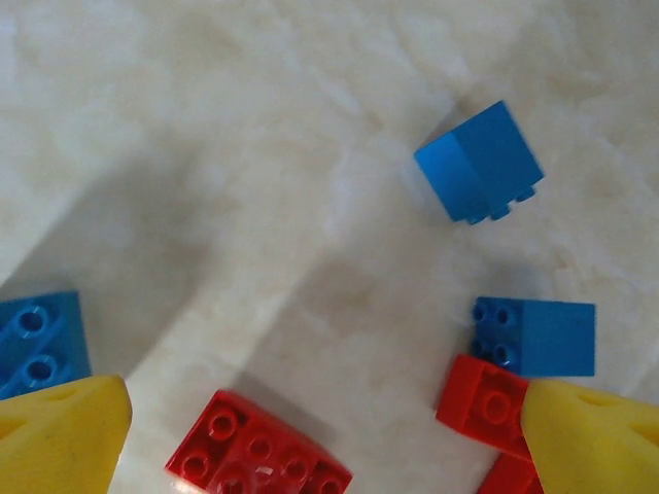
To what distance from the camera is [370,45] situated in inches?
7.56

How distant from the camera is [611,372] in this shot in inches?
8.50

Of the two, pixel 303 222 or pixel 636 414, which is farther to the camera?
pixel 303 222

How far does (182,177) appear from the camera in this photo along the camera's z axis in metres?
0.167

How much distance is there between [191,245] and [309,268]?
0.051 m

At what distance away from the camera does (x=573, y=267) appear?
0.702 ft

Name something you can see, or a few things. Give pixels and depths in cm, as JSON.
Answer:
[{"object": "red brick", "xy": [256, 453], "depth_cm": 14.6}]

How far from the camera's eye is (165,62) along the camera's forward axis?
168 mm

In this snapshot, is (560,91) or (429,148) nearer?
(429,148)

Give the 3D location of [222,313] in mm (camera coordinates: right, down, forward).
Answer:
(-41, 26, 167)

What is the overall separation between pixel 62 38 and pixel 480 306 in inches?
8.28

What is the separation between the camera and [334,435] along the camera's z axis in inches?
6.91

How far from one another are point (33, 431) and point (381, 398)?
14.3 cm

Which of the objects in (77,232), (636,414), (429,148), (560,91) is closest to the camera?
(636,414)

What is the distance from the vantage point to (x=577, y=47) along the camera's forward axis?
0.735 feet

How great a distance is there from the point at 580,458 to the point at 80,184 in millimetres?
177

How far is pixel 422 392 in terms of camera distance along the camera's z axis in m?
0.187

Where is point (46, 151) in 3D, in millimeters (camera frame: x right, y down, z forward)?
(-106, -38, 155)
